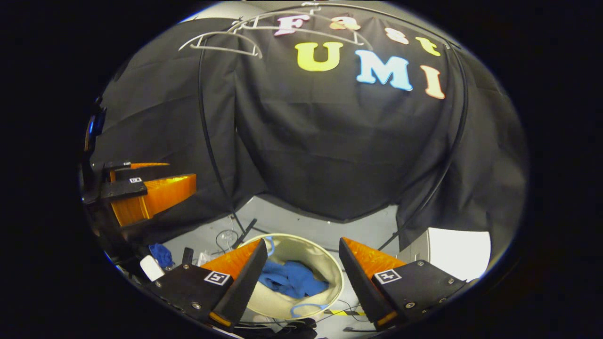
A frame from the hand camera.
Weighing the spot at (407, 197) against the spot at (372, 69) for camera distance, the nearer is the spot at (372, 69).
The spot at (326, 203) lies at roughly 1105 mm from the camera.
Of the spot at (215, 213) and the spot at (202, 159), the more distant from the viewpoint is the spot at (215, 213).
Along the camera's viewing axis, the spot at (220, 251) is 842 mm out.
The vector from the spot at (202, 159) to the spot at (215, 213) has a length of 507 mm.
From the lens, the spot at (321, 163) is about 929 mm away.
